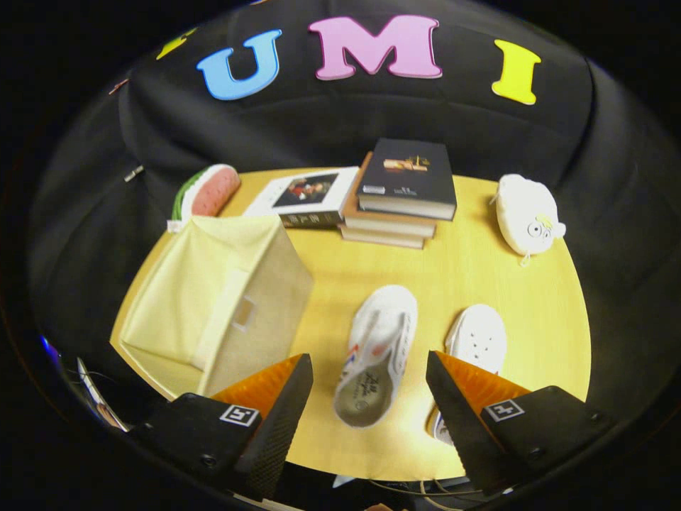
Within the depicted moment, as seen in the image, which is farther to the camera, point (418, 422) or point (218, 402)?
point (418, 422)

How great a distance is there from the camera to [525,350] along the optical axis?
25.1 cm

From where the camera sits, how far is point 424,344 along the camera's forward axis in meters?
0.309

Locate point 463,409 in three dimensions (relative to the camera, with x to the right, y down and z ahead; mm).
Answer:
(51, 78, 69)

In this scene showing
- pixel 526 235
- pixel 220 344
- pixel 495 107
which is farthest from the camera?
pixel 495 107

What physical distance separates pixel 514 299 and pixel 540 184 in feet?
0.978

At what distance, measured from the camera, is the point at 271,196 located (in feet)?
1.784

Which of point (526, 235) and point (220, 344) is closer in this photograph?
point (220, 344)

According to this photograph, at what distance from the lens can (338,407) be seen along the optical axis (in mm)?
215

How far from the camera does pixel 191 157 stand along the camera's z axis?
0.742 m

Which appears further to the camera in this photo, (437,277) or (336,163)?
(336,163)

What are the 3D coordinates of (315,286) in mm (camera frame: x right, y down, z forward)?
(-46, 64, 417)

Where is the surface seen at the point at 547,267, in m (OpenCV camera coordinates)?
(0.415, 0.022, 0.331)

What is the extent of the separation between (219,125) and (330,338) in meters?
0.864

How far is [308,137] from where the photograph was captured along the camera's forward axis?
667 mm

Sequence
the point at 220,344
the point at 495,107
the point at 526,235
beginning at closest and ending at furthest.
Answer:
the point at 220,344, the point at 526,235, the point at 495,107

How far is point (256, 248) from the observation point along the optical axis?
34.6cm

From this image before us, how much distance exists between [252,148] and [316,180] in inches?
15.98

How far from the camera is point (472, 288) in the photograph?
1.147ft

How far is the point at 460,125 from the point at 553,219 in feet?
1.415

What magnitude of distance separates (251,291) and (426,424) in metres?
0.310

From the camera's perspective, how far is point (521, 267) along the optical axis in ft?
1.147

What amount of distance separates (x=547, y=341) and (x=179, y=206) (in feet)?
2.922
